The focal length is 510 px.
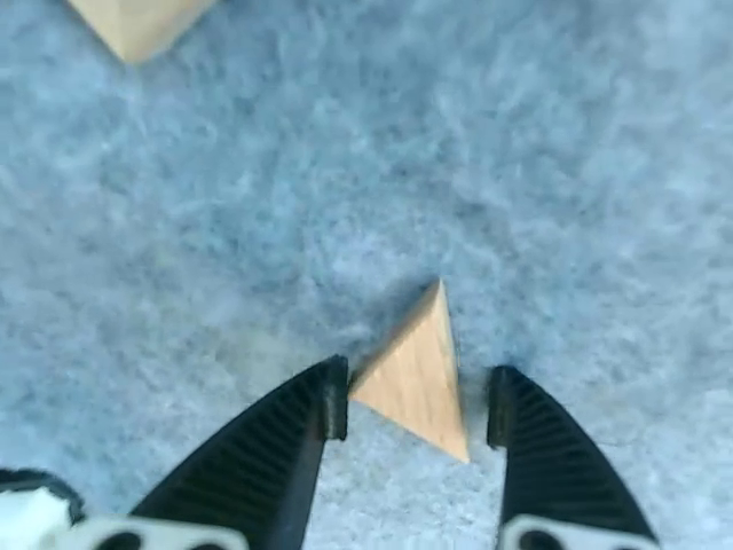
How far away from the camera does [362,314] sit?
0.345 ft

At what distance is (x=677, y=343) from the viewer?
96 mm

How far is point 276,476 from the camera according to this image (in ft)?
0.288

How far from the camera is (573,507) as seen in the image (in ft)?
0.268

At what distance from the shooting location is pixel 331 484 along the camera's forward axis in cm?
13.8

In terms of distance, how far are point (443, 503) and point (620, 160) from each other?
0.097 metres

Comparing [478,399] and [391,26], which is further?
[478,399]

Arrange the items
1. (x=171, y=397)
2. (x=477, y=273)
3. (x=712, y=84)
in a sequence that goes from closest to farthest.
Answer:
(x=712, y=84)
(x=477, y=273)
(x=171, y=397)

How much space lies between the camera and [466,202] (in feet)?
0.290

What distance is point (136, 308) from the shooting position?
11.5 centimetres

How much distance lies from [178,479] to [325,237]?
0.048m

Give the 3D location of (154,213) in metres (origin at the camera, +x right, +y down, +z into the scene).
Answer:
(-0.043, -0.012, 0.100)

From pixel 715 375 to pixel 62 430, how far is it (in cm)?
16.0

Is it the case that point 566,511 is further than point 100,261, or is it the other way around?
point 100,261

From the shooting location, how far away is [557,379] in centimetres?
10.5

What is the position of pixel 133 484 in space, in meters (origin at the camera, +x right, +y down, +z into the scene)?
(-0.072, 0.061, 0.151)

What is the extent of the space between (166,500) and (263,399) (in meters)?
0.026

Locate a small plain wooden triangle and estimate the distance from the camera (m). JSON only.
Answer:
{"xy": [418, 371], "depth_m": 0.106}
